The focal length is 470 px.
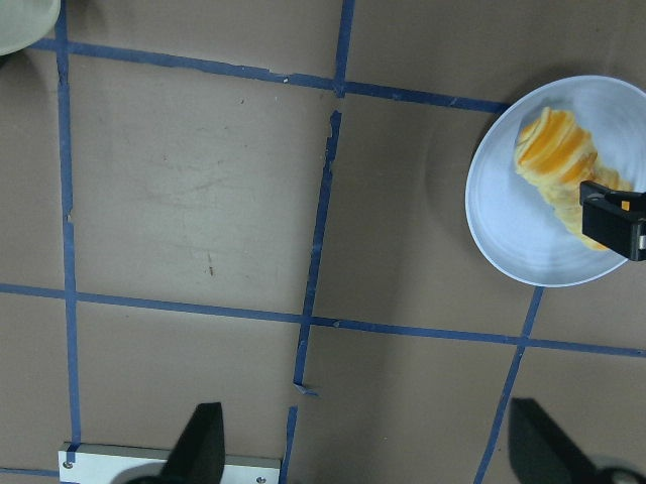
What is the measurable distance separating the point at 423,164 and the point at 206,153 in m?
0.20

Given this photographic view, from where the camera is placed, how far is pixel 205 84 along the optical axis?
1.355 feet

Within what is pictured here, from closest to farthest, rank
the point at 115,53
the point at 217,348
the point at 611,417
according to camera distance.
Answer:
the point at 115,53, the point at 217,348, the point at 611,417

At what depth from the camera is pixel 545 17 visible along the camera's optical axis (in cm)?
40.6

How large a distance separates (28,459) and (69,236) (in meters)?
0.30

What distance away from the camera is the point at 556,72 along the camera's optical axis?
0.42 m

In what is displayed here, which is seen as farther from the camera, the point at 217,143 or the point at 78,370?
the point at 78,370

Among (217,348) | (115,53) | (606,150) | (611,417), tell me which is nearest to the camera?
(115,53)

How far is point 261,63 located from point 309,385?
34.3 cm

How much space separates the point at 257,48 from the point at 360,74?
93 millimetres

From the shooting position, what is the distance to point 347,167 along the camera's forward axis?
44.4 cm

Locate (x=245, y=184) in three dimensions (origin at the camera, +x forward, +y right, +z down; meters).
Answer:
(0.446, -0.078, -0.055)

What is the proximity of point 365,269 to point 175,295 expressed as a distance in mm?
199

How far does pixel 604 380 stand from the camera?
0.54 m

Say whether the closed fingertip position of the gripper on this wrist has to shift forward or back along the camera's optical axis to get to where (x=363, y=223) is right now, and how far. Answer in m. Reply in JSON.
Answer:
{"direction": "forward", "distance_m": 0.304}

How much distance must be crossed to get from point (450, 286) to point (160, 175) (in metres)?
0.31

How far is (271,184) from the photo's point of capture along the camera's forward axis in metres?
0.45

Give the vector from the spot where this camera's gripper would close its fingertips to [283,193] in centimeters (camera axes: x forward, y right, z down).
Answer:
(29.0, -5.5, -10.5)

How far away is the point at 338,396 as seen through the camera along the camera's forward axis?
1.753 feet

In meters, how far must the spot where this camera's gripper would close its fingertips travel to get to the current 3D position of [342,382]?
0.38

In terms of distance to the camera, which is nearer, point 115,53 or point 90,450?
point 115,53

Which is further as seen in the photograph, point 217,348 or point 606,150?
point 217,348

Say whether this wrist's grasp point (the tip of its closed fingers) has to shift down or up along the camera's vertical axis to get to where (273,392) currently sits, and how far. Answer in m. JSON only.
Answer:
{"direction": "down", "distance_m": 0.113}

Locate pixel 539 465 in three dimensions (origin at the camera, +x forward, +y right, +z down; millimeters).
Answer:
(124, 57, 60)

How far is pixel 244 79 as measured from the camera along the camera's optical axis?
0.41m

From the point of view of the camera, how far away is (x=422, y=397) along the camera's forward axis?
1.771 ft

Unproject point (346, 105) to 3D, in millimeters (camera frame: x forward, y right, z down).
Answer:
(424, 17, -124)
